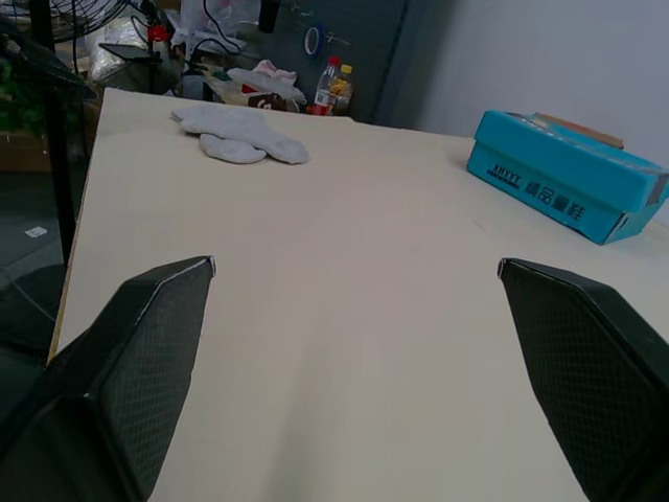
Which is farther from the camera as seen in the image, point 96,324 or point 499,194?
point 499,194

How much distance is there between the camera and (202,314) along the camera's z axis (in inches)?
3.82

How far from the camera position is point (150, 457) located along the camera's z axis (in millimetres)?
66

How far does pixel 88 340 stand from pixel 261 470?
131 millimetres

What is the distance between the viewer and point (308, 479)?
0.168 m

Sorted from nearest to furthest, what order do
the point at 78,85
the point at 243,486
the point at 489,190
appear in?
the point at 243,486
the point at 78,85
the point at 489,190

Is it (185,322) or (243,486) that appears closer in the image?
(185,322)

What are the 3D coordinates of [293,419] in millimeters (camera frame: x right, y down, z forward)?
(-20, 82, 191)

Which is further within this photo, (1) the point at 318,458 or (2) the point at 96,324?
(1) the point at 318,458

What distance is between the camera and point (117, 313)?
66mm

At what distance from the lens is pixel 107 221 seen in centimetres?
29.7

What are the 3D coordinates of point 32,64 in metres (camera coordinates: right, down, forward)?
(-0.271, -0.160, 0.363)

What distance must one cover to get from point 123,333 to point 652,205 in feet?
2.167

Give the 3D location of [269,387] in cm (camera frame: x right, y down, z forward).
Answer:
(-3.4, 7.1, 20.4)

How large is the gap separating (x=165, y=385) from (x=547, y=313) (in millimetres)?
73

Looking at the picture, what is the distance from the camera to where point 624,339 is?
0.063m

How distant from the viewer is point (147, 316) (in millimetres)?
67

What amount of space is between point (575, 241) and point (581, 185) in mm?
76

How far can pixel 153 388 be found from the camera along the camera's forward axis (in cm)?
6.7

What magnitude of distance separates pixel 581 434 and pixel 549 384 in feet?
0.037

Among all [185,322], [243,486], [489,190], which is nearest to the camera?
[185,322]

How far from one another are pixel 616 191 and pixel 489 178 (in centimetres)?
16.6

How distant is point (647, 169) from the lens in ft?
1.618
